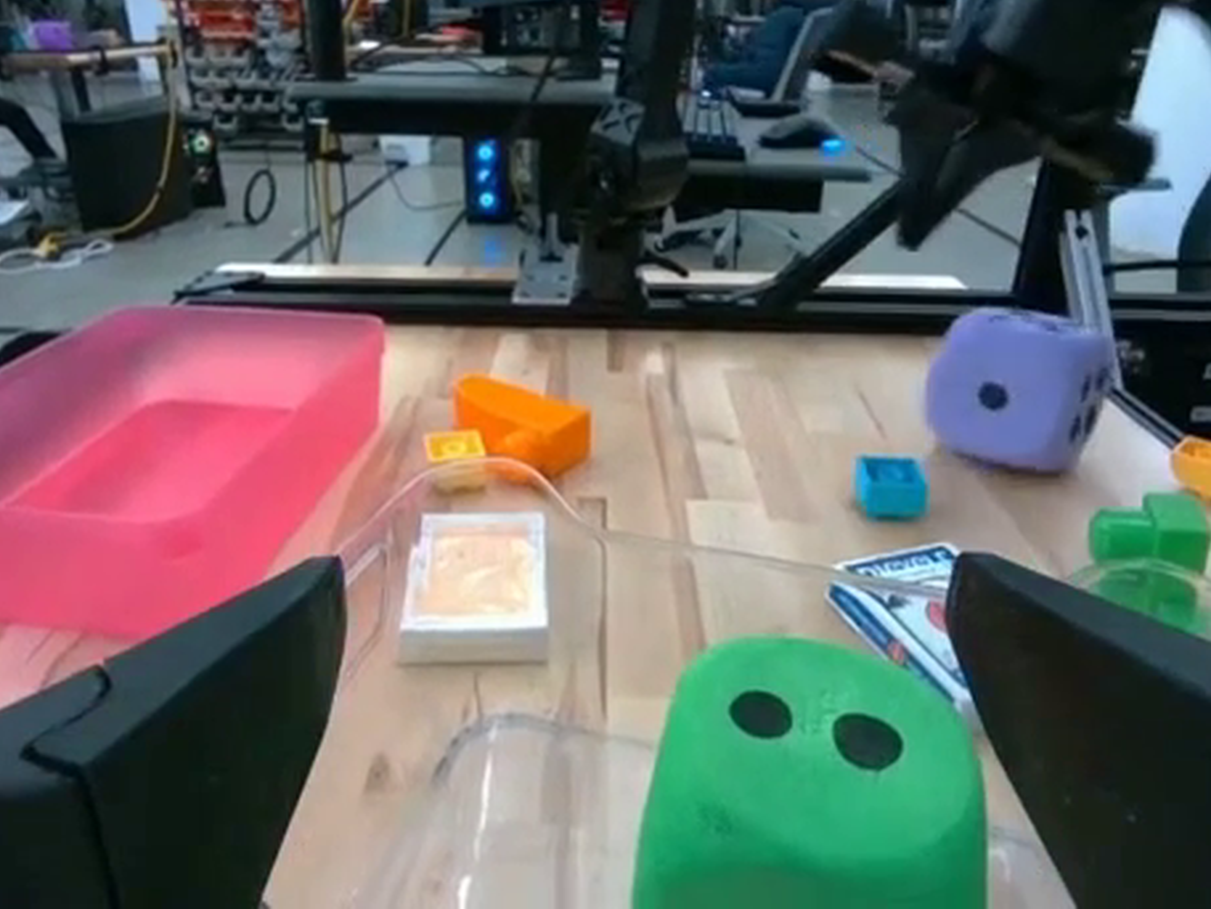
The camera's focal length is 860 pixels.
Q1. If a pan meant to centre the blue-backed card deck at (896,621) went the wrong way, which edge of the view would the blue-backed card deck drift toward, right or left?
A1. right

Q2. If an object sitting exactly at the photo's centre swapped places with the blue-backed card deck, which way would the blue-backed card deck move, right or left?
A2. left

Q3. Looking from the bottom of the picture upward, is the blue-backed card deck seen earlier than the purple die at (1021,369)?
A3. yes

